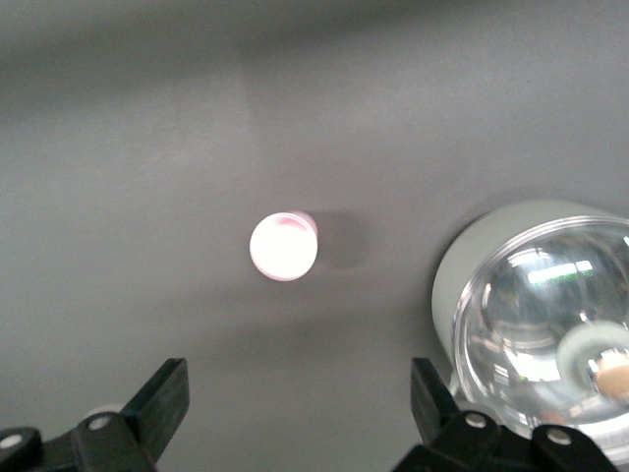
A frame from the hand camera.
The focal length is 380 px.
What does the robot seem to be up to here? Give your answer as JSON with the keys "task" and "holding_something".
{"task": "possibly approaching a small round object to pick it up", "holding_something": false}

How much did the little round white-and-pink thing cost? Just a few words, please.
Can't tell from a photo.

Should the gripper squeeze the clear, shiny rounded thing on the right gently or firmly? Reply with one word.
Gently

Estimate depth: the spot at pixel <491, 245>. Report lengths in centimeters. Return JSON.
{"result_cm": 38.0}

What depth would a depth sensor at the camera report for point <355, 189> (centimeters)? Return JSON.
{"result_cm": 49.3}

